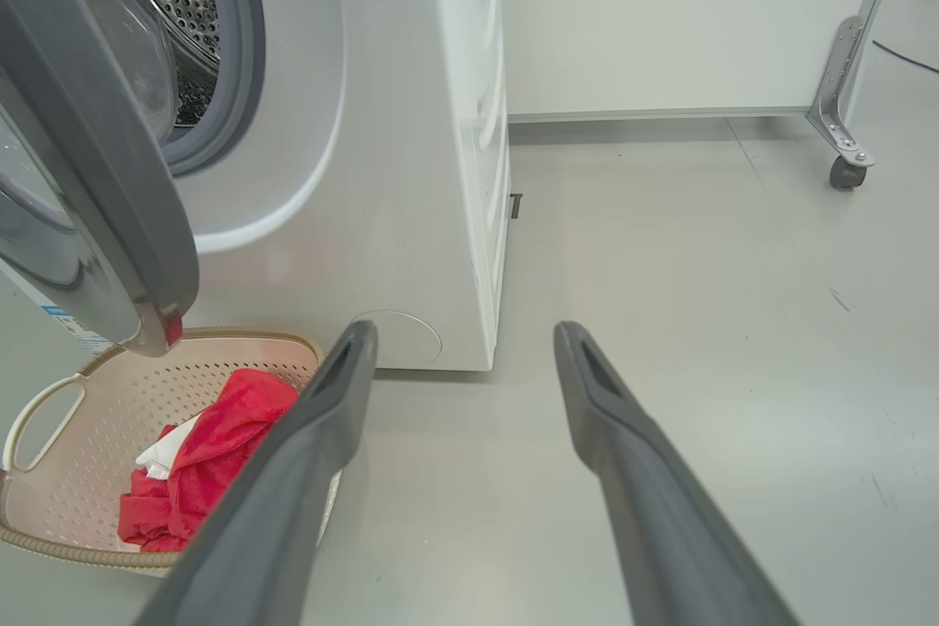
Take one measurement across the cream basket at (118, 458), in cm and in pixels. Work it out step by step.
Physical size ≈ 24.3 cm
Opposite edges: (47, 555), (214, 329)
Size in the image = √((214 − 47)² + (555 − 329)²) = 281 px
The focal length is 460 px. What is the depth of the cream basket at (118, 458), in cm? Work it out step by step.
Depth = focal length × physical size / size in the image = 460 × 24.3 / 281 = 39.8 cm
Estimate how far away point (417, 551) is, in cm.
44.4
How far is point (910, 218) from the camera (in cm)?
67.7
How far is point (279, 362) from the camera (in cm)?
49.9
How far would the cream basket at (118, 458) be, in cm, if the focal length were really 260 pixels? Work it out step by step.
Depth = focal length × physical size / size in the image = 260 × 24.3 / 281 = 22.5 cm
